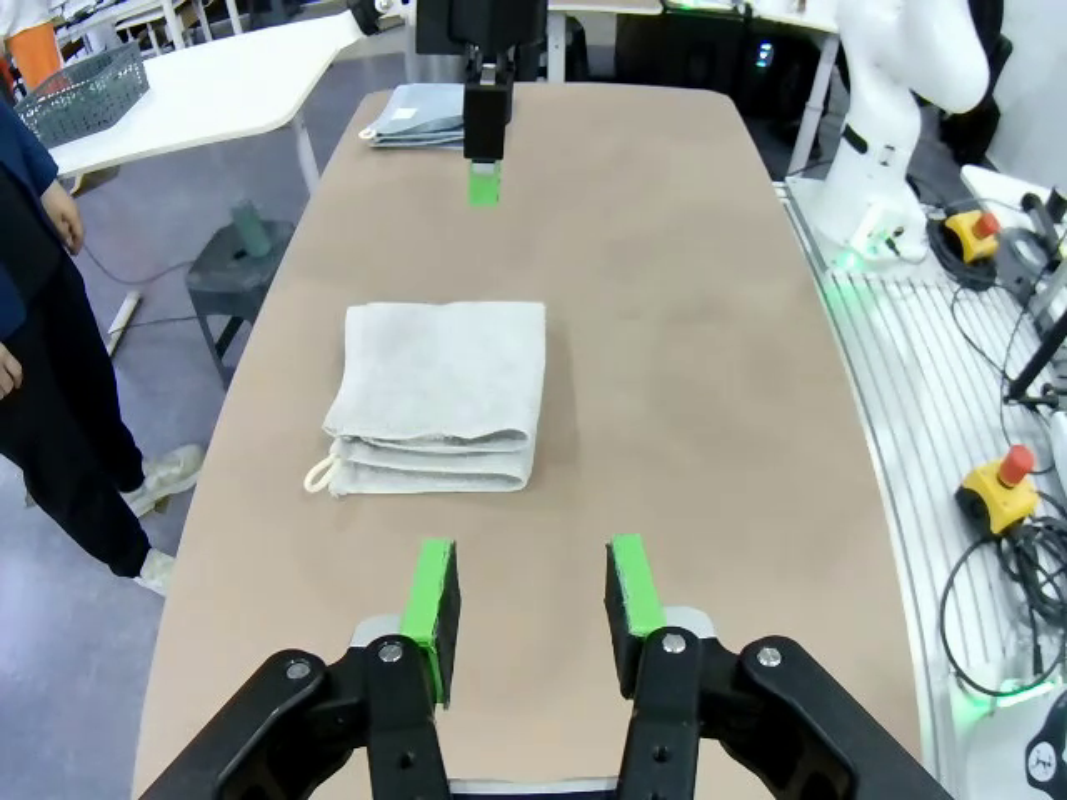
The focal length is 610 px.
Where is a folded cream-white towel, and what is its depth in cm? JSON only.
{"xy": [437, 399], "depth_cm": 52.1}
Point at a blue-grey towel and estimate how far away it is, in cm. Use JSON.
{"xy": [414, 117], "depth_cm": 78.9}
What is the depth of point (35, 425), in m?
0.772
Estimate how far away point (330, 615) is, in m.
0.416
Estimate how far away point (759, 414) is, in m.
0.512
